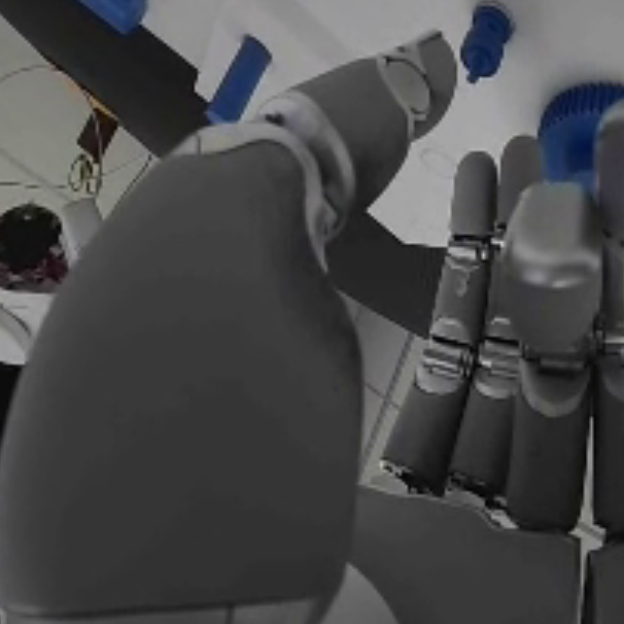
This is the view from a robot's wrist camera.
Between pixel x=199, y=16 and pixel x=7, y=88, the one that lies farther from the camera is pixel x=7, y=88.
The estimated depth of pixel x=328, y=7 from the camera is 15.1cm.
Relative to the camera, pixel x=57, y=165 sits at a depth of 133.2cm.
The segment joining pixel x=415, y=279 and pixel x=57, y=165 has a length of 140.0cm.
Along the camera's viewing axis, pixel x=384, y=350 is 179.3cm out.
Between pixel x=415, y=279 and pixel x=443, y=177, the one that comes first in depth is pixel x=443, y=177.
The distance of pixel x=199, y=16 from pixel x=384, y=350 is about 164.8cm.
